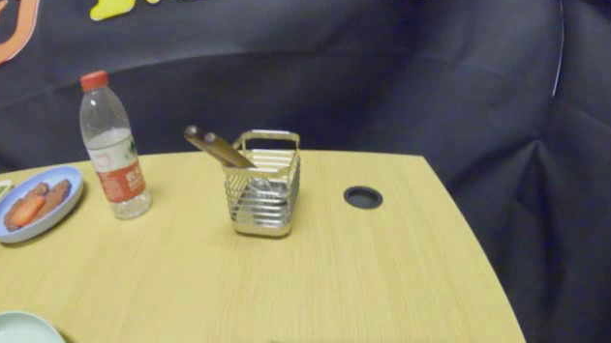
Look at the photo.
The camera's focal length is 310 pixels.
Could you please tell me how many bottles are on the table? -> There is one bottle on the table.
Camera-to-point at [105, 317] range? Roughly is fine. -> About 0.23 m from the camera.
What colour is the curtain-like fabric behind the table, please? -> Dark navy or black
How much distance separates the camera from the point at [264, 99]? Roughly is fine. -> The camera is 0.65 m from the point at [264, 99].
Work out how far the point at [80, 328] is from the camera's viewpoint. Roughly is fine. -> 0.21 m from the camera.
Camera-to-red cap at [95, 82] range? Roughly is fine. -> Roughly 0.29 m.
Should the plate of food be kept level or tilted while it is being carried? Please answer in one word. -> Level
